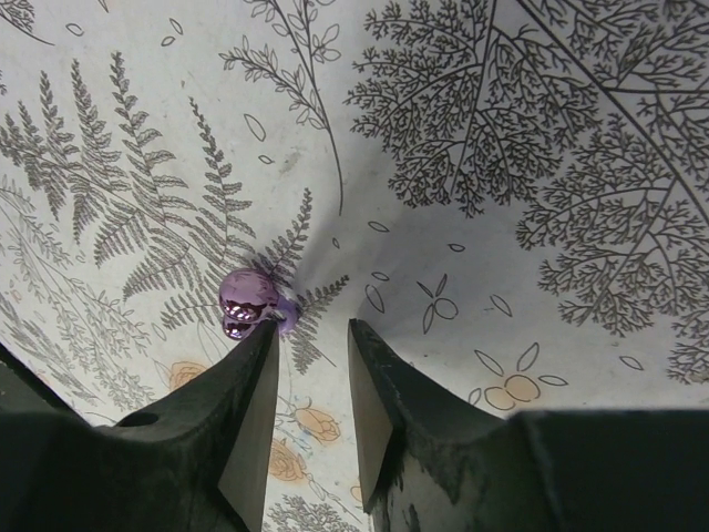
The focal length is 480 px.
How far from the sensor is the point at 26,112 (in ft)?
0.55

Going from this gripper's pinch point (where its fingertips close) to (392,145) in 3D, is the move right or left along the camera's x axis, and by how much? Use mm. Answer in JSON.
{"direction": "right", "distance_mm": 22}

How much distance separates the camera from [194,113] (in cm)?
13.7

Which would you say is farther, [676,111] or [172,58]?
[172,58]

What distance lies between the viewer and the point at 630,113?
0.10 m

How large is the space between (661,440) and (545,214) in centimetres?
8.6

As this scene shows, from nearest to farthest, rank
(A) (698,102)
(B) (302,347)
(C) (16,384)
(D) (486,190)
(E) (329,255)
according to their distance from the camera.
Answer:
(A) (698,102) → (D) (486,190) → (E) (329,255) → (B) (302,347) → (C) (16,384)

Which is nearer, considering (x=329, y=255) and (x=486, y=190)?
(x=486, y=190)

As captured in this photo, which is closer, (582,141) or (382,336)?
(582,141)

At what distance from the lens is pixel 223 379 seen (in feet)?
0.30

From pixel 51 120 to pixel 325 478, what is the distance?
17.5 centimetres

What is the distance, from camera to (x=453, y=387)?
0.486ft

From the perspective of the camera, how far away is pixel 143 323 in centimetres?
20.0

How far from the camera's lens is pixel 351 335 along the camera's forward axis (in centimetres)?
14.5

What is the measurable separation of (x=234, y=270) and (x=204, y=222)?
19 millimetres

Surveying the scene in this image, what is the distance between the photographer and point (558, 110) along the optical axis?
0.10 m

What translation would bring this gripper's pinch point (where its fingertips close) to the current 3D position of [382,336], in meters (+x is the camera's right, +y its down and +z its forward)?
(0.021, 0.002, 0.001)

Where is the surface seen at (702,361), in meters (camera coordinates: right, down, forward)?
(0.079, 0.022, 0.115)

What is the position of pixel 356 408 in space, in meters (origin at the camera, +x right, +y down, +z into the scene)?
(0.000, 0.039, 0.132)

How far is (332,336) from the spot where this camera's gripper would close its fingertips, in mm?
12

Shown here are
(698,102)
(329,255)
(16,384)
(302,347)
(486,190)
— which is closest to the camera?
(698,102)

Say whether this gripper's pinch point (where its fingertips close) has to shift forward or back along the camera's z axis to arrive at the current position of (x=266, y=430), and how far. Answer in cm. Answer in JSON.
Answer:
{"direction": "back", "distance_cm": 2.7}

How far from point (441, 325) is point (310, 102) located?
71 mm

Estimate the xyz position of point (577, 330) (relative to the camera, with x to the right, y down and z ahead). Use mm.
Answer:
(55, 16, 123)

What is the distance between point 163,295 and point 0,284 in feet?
0.41

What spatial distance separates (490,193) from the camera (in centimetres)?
11.5

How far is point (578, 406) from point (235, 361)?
0.307 ft
